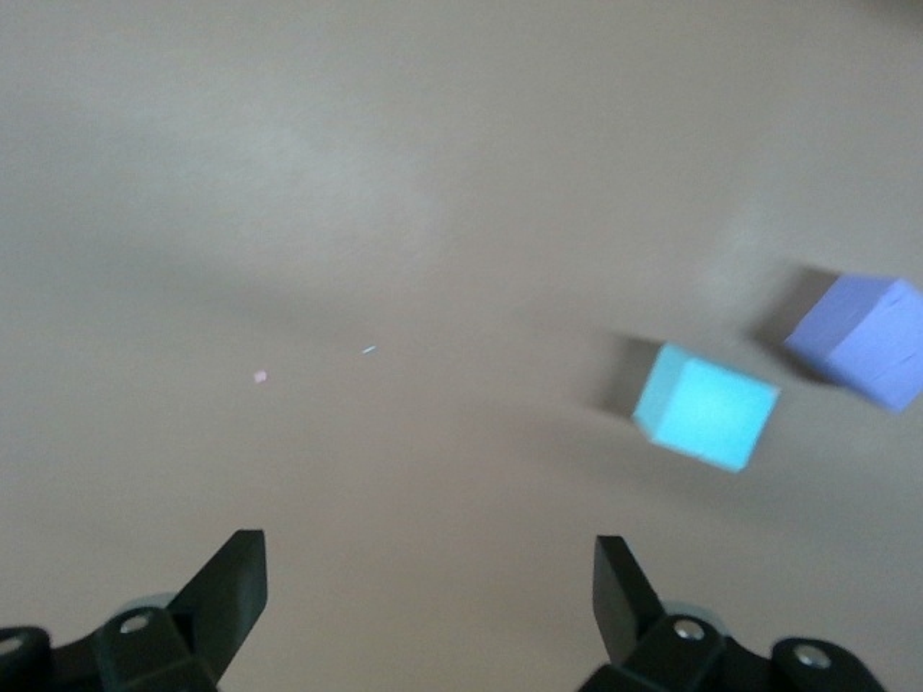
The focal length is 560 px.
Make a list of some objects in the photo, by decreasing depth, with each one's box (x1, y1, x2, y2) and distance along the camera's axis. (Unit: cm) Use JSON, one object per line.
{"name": "light blue cube", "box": [633, 343, 779, 471], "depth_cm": 35.9}
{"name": "purple cube", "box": [785, 275, 923, 412], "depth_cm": 34.5}

